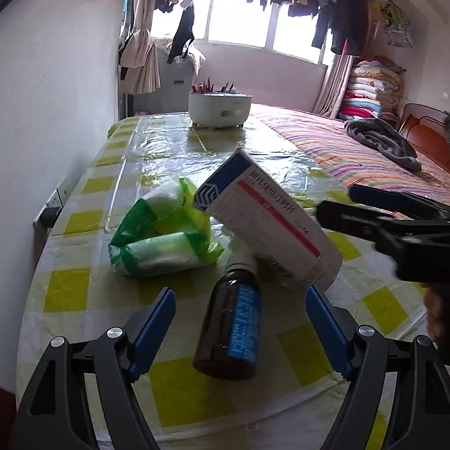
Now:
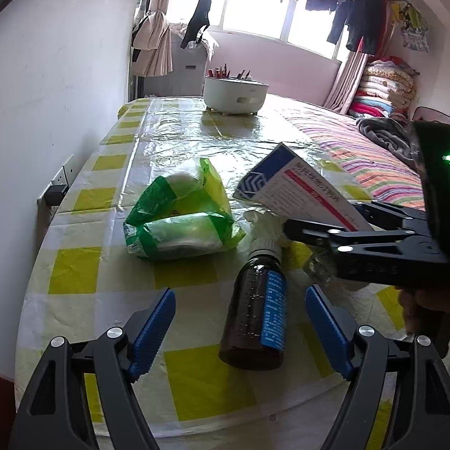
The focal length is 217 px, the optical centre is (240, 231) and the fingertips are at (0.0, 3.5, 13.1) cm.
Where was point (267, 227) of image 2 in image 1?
[244, 241]
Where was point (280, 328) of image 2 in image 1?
[249, 340]
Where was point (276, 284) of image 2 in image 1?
[246, 298]
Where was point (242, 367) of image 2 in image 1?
[219, 377]
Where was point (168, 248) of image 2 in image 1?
[147, 266]
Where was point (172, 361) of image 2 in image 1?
[155, 371]
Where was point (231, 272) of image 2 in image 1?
[209, 286]
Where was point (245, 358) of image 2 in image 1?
[218, 369]
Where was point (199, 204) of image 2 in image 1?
[178, 223]
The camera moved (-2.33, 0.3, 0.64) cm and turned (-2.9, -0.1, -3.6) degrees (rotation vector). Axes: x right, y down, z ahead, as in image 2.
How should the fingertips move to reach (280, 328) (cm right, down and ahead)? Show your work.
In image 1: (249, 340)
Lens distortion: too large to triangulate
Estimated depth ≈ 12.5 cm
Right of the camera ≈ 2.5 cm
Down from the camera ≈ 6.1 cm
From the fingertips = (right, down, depth) - fingertips = (2.5, 6.1, 12.5) - (0.0, 3.5, 13.1) = (2.5, 2.6, -0.6) cm
Between the fingers? no
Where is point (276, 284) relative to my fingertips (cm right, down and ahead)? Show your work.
In image 1: (246, 298)
Lens distortion: small
Corrected for the turn = (246, 298) rotated by (2.9, 0.1, 3.6) degrees = (242, 286)
Shift in x = 242 - 276 = -34 px
Pixels from centre = 242 - 240 = 2 px
Depth = (focal length * move right - pixels from centre * move ahead) / shift = (217 * (-2.33) - 2 * 0.64) / (-34) = (-505.61 - 1.28) / (-34) = -506.89 / (-34) = 14.9 cm
Right of the camera = (x - centre x) * depth / focal length = (276 - 240) * 14.9 / 217 = 2.5 cm
Down from the camera = (y - centre y) * depth / focal length = (284 - 231) * 14.9 / 217 = 3.6 cm
From the fingertips = (right, down, depth) - fingertips = (2.5, 3.6, 14.9) - (0.0, 3.5, 13.1) = (2.5, 0.1, 1.8) cm
Between the fingers? no
